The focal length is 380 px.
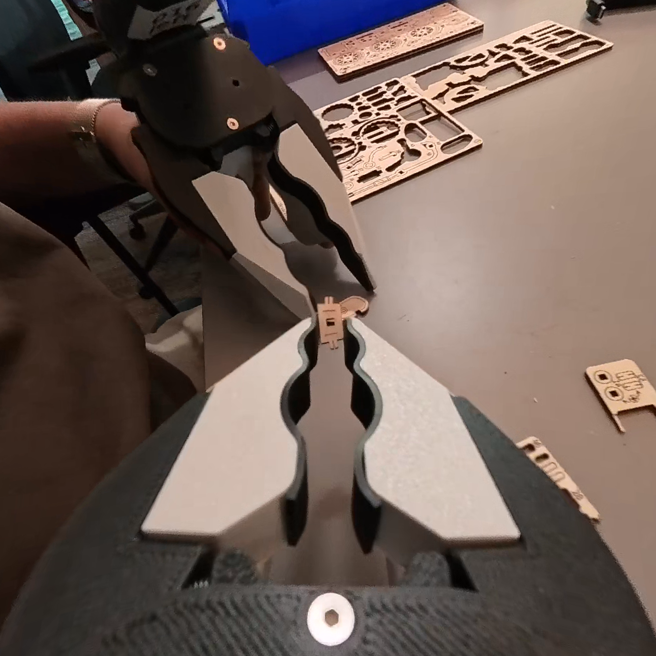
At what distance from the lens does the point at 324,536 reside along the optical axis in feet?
0.531

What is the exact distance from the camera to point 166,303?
1.184 meters

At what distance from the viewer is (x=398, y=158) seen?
1.042 feet

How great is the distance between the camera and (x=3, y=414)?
18.1 centimetres

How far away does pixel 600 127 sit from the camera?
0.293m

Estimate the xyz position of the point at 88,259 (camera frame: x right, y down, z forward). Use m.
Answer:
(-1.001, -0.276, 1.642)

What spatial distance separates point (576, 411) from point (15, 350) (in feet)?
0.917

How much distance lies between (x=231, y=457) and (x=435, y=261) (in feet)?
0.668

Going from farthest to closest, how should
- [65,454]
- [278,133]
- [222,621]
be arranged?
[278,133], [65,454], [222,621]

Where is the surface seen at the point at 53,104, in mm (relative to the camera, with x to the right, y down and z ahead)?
(-191, -153, 281)

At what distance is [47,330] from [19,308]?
0.057ft

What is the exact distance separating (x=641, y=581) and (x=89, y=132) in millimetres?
378

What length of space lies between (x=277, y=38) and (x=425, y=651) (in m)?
0.591

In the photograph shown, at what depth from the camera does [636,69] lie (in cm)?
32.9

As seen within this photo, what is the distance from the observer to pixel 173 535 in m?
0.062

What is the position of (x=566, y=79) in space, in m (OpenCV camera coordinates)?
(0.204, -0.210, 0.342)

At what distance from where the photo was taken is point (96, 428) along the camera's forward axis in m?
0.201

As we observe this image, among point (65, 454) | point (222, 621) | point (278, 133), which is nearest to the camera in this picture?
point (222, 621)

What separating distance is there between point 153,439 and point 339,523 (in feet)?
0.369

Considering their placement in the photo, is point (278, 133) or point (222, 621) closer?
point (222, 621)

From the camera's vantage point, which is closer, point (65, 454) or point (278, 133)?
point (65, 454)

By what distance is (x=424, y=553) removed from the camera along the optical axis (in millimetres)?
58
